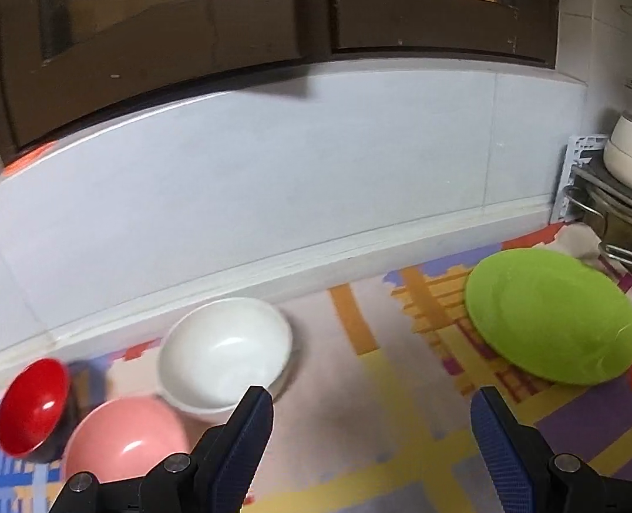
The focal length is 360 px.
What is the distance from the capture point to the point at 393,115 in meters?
0.331

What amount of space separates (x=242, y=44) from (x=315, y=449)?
12.50 inches

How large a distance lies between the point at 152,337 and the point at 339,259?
8.86 inches

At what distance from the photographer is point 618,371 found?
0.233 meters

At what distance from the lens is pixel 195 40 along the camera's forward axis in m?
0.236

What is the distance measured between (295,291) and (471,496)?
26.5 centimetres

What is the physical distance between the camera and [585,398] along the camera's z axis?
239 millimetres

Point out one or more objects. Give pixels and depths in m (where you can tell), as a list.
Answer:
- red bowl (32, 414)
- lime-green plate (552, 314): 0.326 m
- white bowl (226, 349): 0.337 m
- pink bowl (125, 442): 0.248 m

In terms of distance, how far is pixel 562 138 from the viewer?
0.396 metres

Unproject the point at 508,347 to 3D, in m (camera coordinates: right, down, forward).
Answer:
(0.176, 0.082, 0.289)

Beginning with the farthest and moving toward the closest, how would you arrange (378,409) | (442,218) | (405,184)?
(442,218), (405,184), (378,409)

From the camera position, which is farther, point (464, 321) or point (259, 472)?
point (464, 321)

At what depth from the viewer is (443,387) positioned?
0.285 m

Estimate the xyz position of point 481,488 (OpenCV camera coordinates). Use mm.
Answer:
(116, 168, 202)

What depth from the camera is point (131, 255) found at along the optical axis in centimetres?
33.0

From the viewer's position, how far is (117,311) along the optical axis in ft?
1.158

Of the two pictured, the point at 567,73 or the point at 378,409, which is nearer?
the point at 378,409

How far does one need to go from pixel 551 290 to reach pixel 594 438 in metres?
0.193
